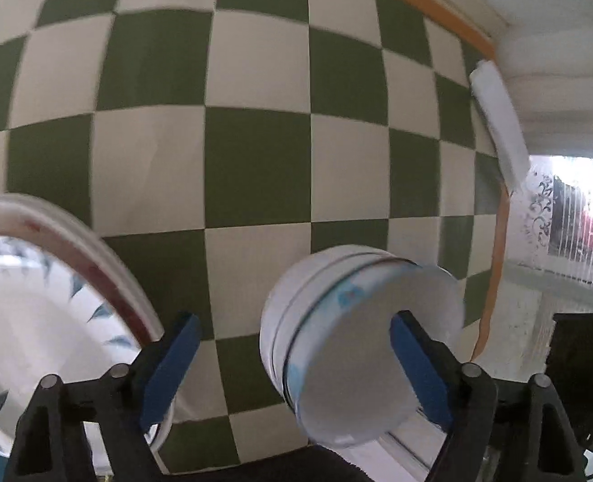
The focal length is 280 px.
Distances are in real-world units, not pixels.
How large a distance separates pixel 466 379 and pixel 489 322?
1.331 ft

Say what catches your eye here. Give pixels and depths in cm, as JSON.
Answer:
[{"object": "checked cloth", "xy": [257, 165], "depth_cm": 17.4}, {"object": "folded white cloth", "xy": [500, 123], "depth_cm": 26.6}]

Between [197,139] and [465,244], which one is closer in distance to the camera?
[197,139]

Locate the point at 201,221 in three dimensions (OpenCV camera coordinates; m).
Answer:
(-0.059, -0.012, 0.165)

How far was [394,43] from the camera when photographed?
0.203m

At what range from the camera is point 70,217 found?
0.331 feet

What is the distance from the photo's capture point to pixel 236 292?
18.1 cm

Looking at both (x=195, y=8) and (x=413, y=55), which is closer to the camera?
(x=195, y=8)

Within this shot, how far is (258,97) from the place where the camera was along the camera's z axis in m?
0.165

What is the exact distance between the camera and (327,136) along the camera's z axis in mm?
191

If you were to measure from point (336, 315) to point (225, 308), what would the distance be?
0.310 feet

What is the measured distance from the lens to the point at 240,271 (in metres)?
0.180

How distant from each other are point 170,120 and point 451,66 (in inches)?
12.06

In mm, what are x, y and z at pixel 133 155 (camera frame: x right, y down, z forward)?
(-98, -51, 140)

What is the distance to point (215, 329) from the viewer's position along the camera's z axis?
0.179 m

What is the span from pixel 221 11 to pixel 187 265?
0.181 metres

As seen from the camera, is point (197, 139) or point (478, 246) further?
point (478, 246)

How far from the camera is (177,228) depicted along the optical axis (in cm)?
15.9
